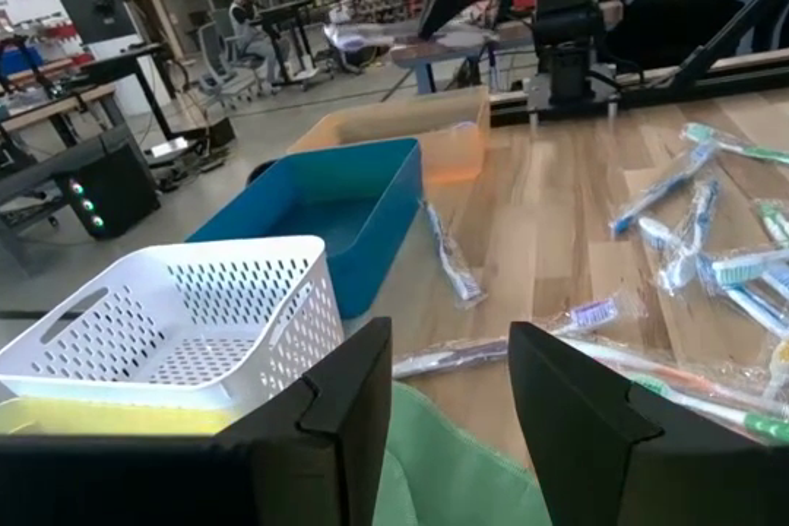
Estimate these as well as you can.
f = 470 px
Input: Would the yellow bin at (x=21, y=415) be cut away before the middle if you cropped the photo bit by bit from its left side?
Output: yes
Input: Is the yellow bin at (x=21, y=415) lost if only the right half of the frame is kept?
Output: yes
